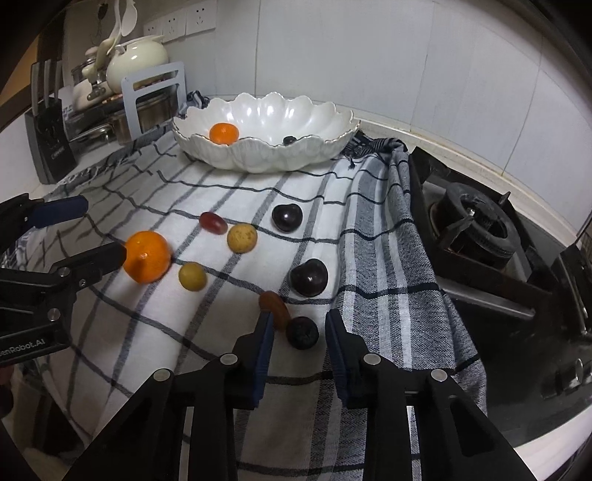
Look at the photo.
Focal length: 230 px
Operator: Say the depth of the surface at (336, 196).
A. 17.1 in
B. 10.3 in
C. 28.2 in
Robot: B. 10.3 in
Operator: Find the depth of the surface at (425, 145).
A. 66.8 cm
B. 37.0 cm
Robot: B. 37.0 cm
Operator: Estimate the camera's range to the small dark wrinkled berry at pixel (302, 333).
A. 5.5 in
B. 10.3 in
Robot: A. 5.5 in
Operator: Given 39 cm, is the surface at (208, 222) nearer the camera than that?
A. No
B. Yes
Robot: B. Yes
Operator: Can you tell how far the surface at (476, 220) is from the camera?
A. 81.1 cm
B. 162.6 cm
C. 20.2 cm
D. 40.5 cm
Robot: C. 20.2 cm
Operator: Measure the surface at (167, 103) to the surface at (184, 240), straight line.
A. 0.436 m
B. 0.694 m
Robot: A. 0.436 m
